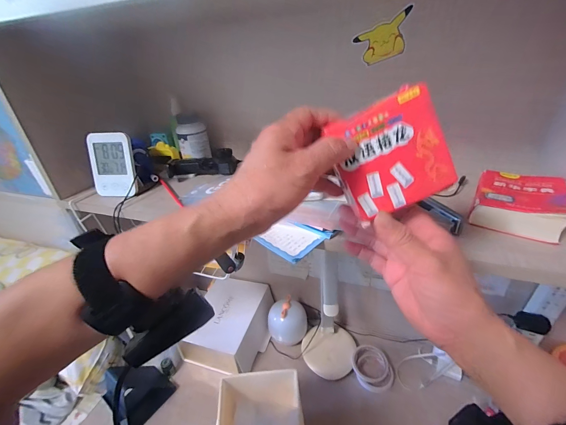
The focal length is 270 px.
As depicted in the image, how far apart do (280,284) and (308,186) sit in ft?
2.282

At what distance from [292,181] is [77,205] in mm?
535

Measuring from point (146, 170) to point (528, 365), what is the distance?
2.169 ft

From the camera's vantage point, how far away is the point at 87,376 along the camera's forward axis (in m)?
0.901

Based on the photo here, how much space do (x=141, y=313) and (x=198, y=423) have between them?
2.094ft

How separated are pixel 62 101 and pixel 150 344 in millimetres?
527

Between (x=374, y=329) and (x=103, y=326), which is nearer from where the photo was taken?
(x=103, y=326)

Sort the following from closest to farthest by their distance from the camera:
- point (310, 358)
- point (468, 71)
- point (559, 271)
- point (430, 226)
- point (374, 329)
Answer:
point (430, 226), point (559, 271), point (468, 71), point (310, 358), point (374, 329)

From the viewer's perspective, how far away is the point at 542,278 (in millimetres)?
301

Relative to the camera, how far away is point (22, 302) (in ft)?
0.558

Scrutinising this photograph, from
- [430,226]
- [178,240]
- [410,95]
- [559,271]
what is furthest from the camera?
[559,271]

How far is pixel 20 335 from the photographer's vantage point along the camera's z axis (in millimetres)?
163

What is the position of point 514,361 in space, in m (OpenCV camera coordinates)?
(0.166, 0.107, 0.196)

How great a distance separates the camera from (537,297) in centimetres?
58.2

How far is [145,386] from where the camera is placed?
696mm

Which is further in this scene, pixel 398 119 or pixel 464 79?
pixel 464 79

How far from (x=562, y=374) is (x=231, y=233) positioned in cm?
25.4

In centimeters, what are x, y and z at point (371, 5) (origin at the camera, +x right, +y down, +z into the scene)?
(14.5, -33.8, 44.7)

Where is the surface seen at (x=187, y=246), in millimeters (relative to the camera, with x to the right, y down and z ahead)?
(-65, 23, 187)

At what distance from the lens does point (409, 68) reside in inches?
18.69

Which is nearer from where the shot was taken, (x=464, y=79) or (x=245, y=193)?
(x=245, y=193)

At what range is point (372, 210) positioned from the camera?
23.8 cm

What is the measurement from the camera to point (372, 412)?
62.4cm
